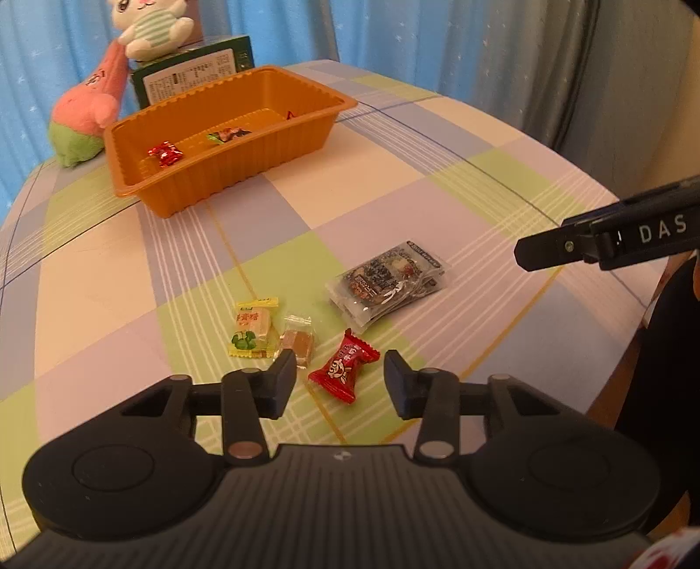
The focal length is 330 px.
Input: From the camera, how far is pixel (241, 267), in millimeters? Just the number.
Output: 253
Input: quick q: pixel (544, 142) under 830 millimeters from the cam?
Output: No
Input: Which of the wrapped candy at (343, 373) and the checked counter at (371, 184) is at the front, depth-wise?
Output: wrapped candy
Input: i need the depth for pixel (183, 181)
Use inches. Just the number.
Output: 10.7
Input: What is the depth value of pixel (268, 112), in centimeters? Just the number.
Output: 43.5
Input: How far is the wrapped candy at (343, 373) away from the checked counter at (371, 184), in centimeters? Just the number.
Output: 20.8
